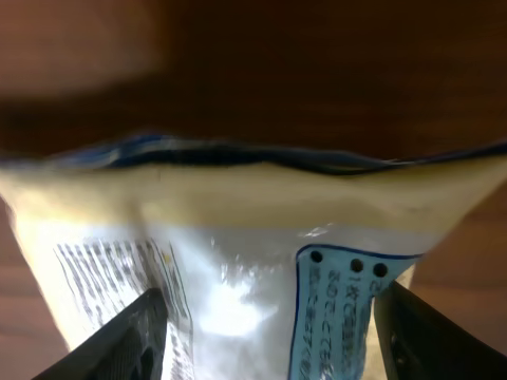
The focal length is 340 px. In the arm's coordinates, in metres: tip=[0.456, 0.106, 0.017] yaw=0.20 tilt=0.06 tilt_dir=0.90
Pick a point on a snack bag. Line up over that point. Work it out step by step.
Snack bag: at (269, 232)
Spot straight below the gripper: (256, 281)
Gap right in the picture: about 0.004 m
Gap up in the picture: about 0.016 m
Picture right, in the arm's axes = (cos(yaw), sin(yaw)) = (cos(0.20), sin(0.20)) = (0.980, 0.199)
Picture up, in the arm's axes = (-sin(yaw), cos(yaw)) = (-0.199, 0.980)
Move = gap right * picture right + gap up * picture up = 0.004 * (0.980, 0.199) + 0.016 * (-0.199, 0.980) = (0.001, 0.016) m
Goal = tip + move = (0.456, 0.106) + (0.001, 0.016) = (0.457, 0.122) m
Length of the move = sqrt(0.001^2 + 0.016^2) = 0.016 m
Lined up before moving (within 0.02 m)? 0.016 < 0.02, so yes
